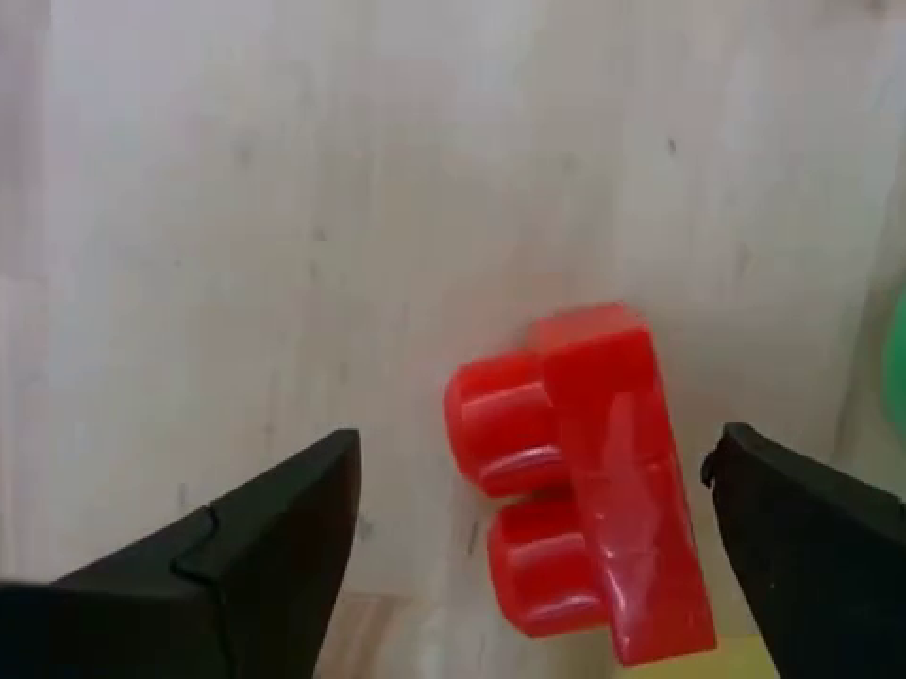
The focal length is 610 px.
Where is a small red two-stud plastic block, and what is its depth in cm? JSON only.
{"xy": [557, 417], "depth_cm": 10.4}
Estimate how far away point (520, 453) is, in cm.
11.0
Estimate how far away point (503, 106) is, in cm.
12.1
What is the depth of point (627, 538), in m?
0.104
